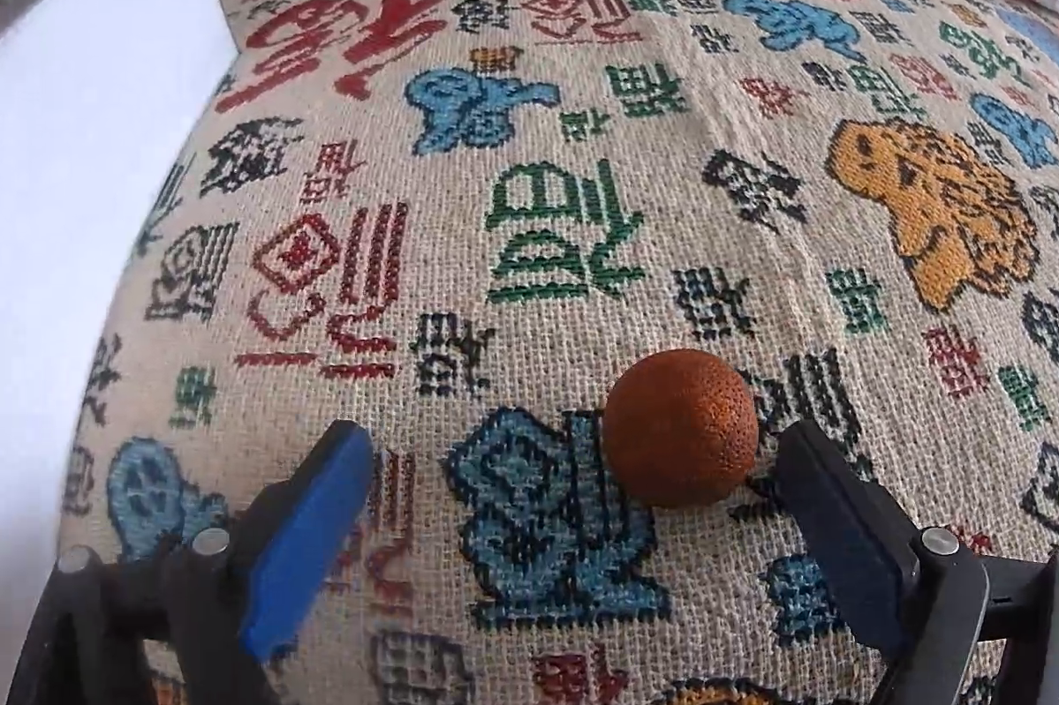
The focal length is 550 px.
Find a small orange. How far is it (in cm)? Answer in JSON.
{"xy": [677, 420], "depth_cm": 9.5}
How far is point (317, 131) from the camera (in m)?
0.193
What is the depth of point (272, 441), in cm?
11.7
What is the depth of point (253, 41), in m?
0.252
